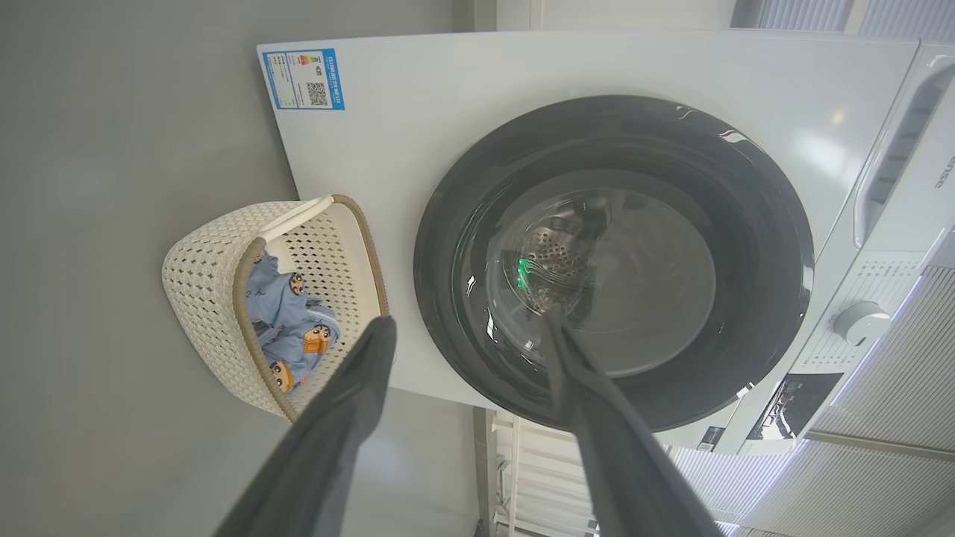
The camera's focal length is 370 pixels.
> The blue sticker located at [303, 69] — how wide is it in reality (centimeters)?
Around 6.4 cm.
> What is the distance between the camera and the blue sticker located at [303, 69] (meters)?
Around 0.423 m.
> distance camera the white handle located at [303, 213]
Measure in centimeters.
Around 37.3 cm.
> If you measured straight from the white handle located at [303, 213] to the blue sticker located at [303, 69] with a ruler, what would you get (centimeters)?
Around 18.3 cm.
